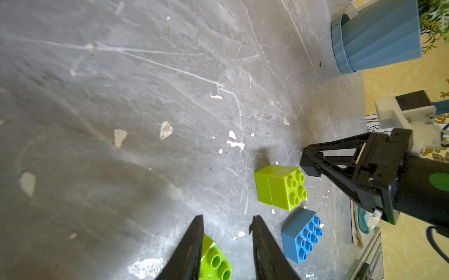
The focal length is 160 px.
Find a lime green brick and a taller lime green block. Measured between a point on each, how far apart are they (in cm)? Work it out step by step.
Lime green brick: pixel (215, 260), depth: about 11.7 cm
Taller lime green block: pixel (280, 187), depth: about 15.1 cm
Difference across the image: about 7.3 cm
Depth difference = 15.1 - 11.7 = 3.4 cm
Distance = sqrt(difference across the image^2 + depth difference^2) = sqrt(7.3^2 + 3.4^2) = 8.1 cm
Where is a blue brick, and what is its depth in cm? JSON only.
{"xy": [301, 238], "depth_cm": 19.0}
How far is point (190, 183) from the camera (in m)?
0.129
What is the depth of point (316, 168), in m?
0.216
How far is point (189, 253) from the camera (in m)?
0.065
